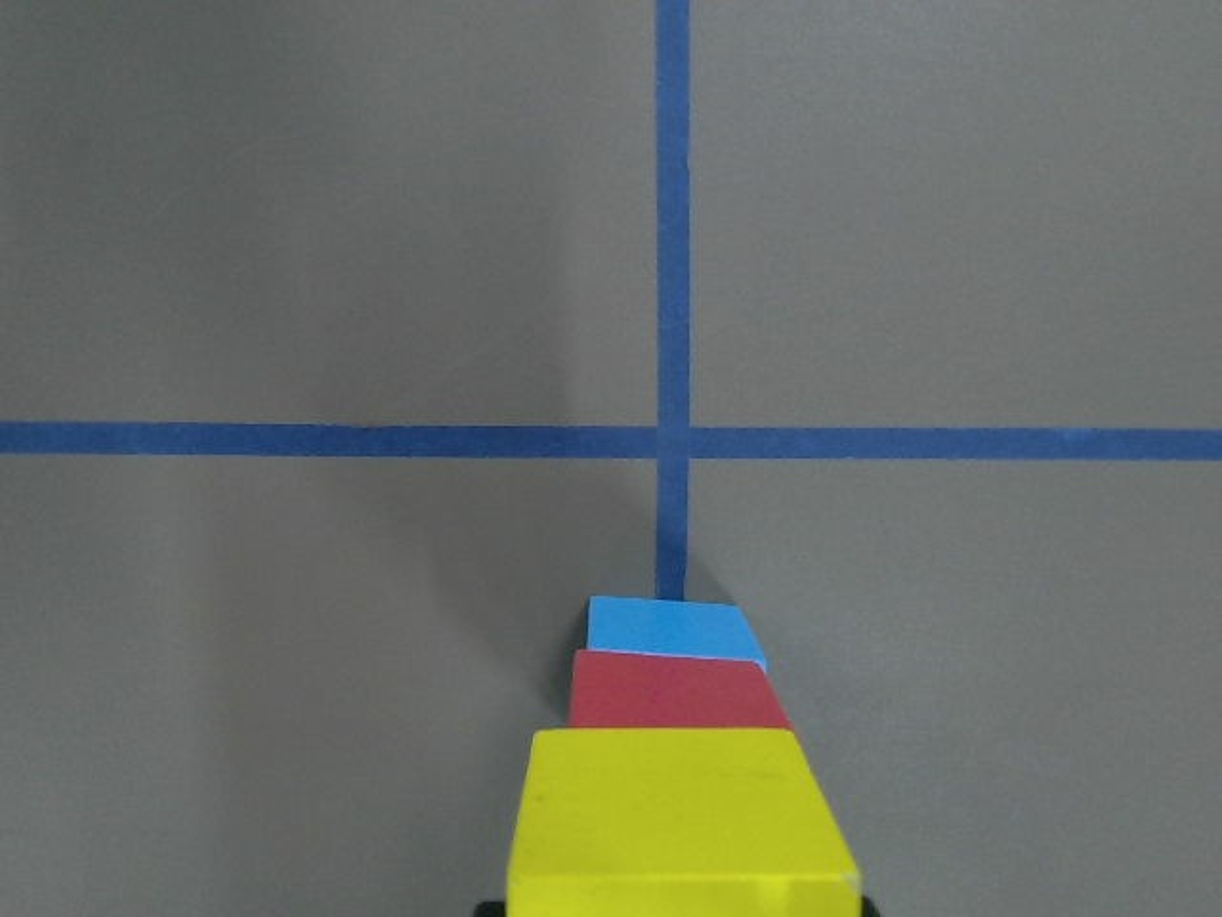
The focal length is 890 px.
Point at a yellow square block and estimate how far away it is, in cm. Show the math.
Location: (642, 822)
Opposite edges: (518, 822), (833, 822)
Apparent span = 833 − 518 = 315 px
Real span ≈ 5.1 cm
Distance = focal length × real span / apparent span = 890 × 5.1 / 315 = 14.4 cm
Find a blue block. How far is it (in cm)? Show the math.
Location: (625, 625)
Opposite edges: (589, 620), (755, 637)
Apparent span = √((755 − 589)² + (637 − 620)²) = 167 px
Real span ≈ 4.8 cm
Distance = focal length × real span / apparent span = 890 × 4.8 / 167 = 25.6 cm
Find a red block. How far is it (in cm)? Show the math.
Location: (621, 688)
Opposite edges: (573, 688), (772, 690)
Apparent span = √((772 − 573)² + (690 − 688)²) = 199 px
Real span ≈ 4.9 cm
Distance = focal length × real span / apparent span = 890 × 4.9 / 199 = 21.9 cm
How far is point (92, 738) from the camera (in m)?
0.28
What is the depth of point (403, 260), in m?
0.27
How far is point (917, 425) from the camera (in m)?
0.28
